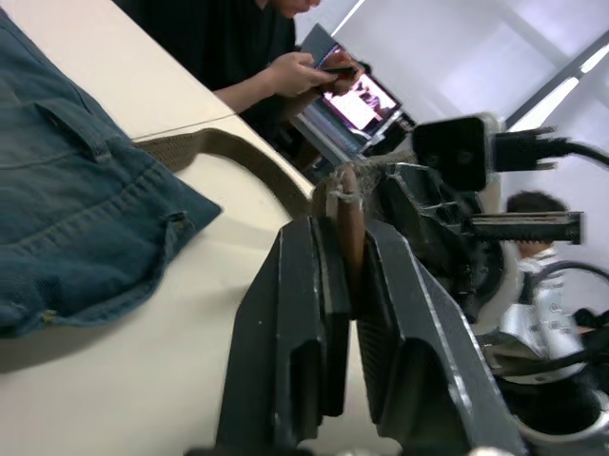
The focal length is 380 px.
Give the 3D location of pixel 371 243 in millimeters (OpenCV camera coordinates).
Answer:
(13, 3, 74)

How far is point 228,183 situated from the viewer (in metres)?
0.374

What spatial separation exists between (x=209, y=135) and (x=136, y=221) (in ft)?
0.595

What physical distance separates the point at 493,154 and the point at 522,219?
3.7 centimetres

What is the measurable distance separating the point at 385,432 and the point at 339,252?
0.115 ft

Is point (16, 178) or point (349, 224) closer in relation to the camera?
point (349, 224)

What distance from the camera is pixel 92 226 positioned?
0.204 m

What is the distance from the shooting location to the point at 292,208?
0.421 m

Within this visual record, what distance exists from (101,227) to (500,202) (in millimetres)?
211

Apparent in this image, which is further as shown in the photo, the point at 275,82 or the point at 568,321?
the point at 275,82

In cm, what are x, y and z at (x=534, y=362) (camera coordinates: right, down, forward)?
(14.7, 8.6, 23.8)

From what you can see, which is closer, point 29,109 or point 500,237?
point 500,237

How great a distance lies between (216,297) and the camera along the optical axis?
0.791ft

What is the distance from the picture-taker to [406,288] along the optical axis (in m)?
0.066

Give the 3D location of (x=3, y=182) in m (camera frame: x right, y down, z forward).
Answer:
(-0.151, -0.023, 0.185)

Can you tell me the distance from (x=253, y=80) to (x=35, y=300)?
78.3 cm

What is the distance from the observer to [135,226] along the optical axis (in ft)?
0.732

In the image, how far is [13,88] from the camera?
245 mm

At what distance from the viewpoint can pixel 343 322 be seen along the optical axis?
64 millimetres

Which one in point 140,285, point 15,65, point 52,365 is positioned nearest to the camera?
point 52,365

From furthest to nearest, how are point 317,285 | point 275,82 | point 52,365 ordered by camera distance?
point 275,82 → point 52,365 → point 317,285

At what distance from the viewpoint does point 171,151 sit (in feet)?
1.032

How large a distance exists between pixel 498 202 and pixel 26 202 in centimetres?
23.4
